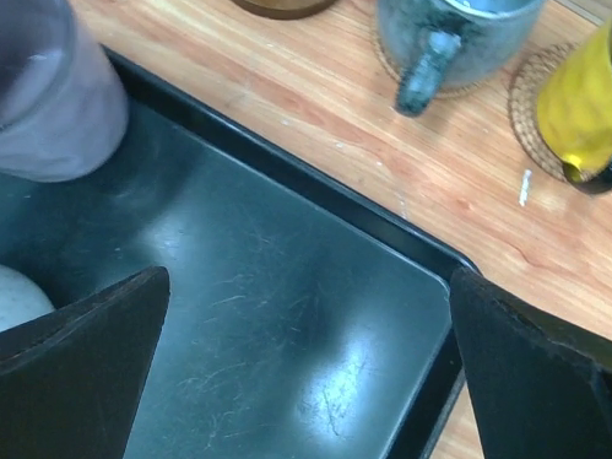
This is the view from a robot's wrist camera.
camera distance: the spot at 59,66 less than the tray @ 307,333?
yes

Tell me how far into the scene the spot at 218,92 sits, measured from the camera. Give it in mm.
approximately 319 mm

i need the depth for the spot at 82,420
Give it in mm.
approximately 102 mm

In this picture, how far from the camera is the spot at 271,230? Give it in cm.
approximately 30.7 cm

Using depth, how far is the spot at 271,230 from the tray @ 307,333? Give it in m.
approximately 0.069 m

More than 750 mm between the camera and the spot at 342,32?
no

